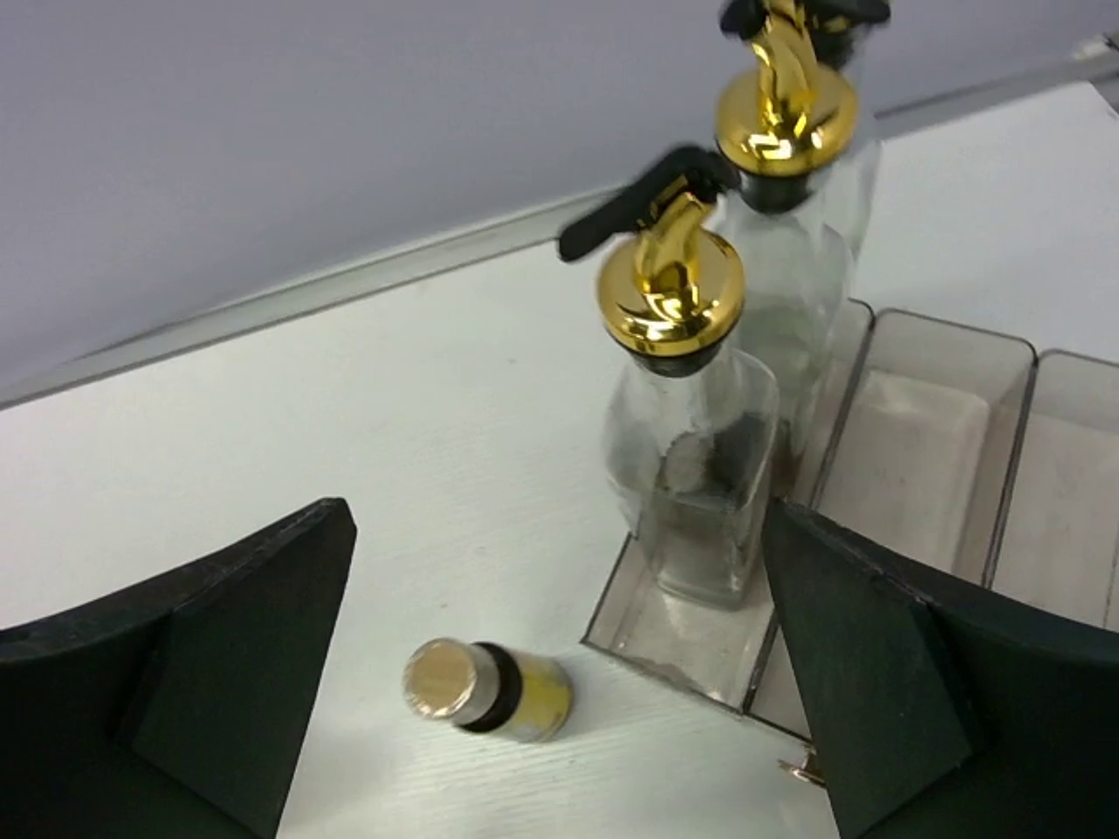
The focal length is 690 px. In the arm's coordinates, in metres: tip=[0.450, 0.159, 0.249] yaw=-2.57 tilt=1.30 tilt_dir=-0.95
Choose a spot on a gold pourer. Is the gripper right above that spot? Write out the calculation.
Gold pourer: pixel (674, 280)
Where the gripper would land: (649, 649)
Gap right in the picture ~ 0.030 m
Gap up in the picture ~ 0.047 m
Picture right, in the arm's axes = (cos(yaw), sin(yaw)) = (cos(-2.57), sin(-2.57)) = (-0.841, -0.541)
Picture up, in the arm's axes = (-sin(yaw), cos(yaw)) = (0.541, -0.841)
Move = gap right * picture right + gap up * picture up = 0.030 * (-0.841, -0.541) + 0.047 * (0.541, -0.841) = (0.000, -0.056) m
Target = tip + move = (0.450, 0.159) + (0.000, -0.056) = (0.450, 0.103) m
Length of the move = sqrt(0.000**2 + (-0.056)**2) = 0.056 m
Lined up (within 0.02 m)? 0.056 >= 0.02, so no
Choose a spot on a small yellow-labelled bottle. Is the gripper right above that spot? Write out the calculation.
Small yellow-labelled bottle: pixel (486, 689)
Where the gripper would land: (649, 649)
Gap right in the picture ~ -0.051 m
Gap up in the picture ~ -0.028 m
Picture right, in the arm's axes = (cos(yaw), sin(yaw)) = (cos(-2.57), sin(-2.57)) = (-0.841, -0.541)
Picture up, in the arm's axes = (-sin(yaw), cos(yaw)) = (0.541, -0.841)
Move = gap right * picture right + gap up * picture up = -0.051 * (-0.841, -0.541) + (-0.028) * (0.541, -0.841) = (0.028, 0.051) m
Target = tip + move = (0.450, 0.159) + (0.028, 0.051) = (0.478, 0.210) m
Length of the move = sqrt(0.028**2 + 0.051**2) = 0.058 m
Lined up (within 0.02 m)? 0.058 >= 0.02, so no
